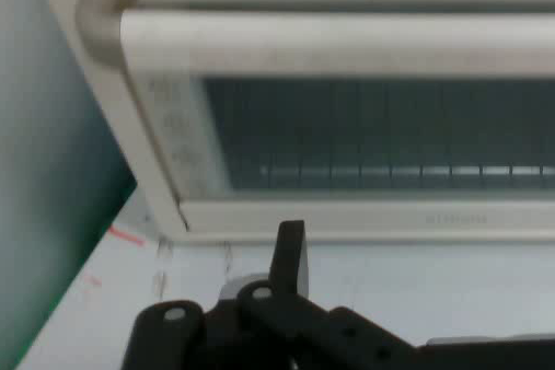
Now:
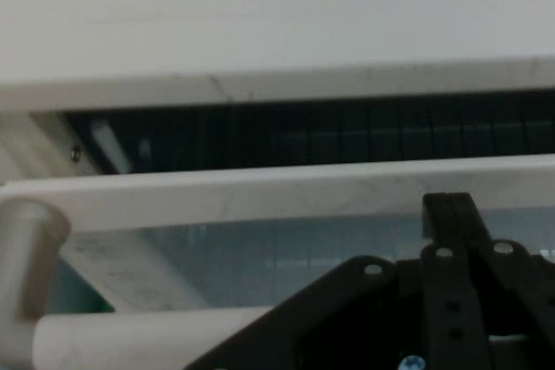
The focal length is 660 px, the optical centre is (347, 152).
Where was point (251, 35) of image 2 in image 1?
out of view
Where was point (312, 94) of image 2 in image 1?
out of view
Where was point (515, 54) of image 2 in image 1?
out of view
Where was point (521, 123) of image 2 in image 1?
hidden
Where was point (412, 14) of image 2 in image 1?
out of view
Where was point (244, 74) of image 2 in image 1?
out of view
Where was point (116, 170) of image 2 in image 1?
hidden
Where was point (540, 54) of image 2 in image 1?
out of view
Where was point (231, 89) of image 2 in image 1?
out of view
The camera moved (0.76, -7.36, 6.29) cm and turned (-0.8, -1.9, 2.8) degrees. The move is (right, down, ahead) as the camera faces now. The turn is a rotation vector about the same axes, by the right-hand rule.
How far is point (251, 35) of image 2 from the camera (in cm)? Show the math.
Match in image 1: out of view, so can't triangulate
Depth ≈ 20.1 cm
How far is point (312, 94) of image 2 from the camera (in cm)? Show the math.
Match in image 1: out of view, so can't triangulate
Depth ≈ 20.2 cm
